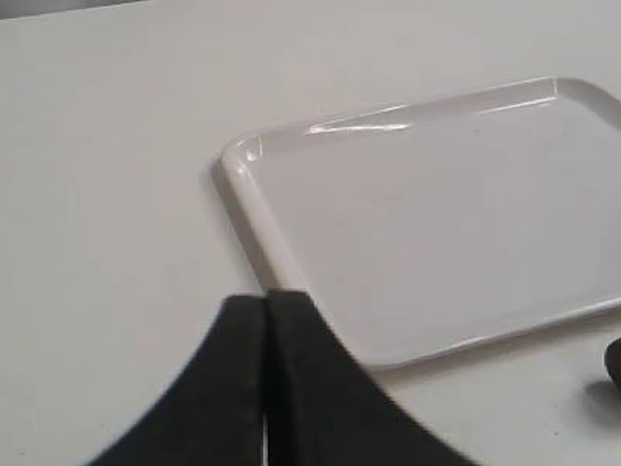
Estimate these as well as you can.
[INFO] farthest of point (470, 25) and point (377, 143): point (470, 25)
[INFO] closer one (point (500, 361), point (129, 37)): point (500, 361)
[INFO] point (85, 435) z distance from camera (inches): 13
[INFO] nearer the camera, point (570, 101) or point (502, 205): point (502, 205)
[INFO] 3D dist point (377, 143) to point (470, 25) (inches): 7
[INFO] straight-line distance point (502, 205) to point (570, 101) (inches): 5
